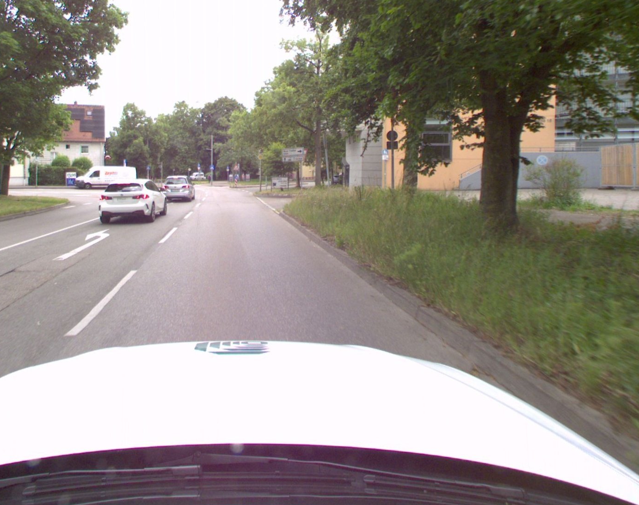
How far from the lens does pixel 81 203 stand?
83.1ft

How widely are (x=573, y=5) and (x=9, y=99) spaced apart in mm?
18817

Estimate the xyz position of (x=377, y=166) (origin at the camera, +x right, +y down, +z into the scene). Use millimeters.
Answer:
(4153, -6598, 35541)

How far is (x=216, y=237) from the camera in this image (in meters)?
11.3

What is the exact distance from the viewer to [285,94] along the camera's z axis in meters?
25.6

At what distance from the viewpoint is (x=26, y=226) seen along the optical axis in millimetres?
13361

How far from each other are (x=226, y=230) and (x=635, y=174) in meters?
20.7

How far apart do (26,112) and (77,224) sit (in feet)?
25.4

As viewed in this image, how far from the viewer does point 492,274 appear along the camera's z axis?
5.35 metres

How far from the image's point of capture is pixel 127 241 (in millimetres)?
10350

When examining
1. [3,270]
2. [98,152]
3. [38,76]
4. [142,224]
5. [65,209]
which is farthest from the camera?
[98,152]

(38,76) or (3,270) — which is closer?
(3,270)

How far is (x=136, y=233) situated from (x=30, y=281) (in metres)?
5.63

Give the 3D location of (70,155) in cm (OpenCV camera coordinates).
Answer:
(-3496, -1284, 5617)

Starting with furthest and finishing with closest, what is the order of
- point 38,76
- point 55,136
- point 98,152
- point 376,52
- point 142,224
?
point 98,152 > point 55,136 > point 38,76 > point 142,224 > point 376,52

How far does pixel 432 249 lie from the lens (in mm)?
5763

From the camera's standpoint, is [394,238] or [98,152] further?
[98,152]

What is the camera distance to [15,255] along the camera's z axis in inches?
328

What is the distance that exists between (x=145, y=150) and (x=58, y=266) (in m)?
61.5

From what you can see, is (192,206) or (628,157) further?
(628,157)

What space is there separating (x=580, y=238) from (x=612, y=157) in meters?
20.2

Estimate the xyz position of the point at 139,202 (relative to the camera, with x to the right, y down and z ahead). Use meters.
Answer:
(-5.76, -1.49, 13.42)

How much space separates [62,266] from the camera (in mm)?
7363
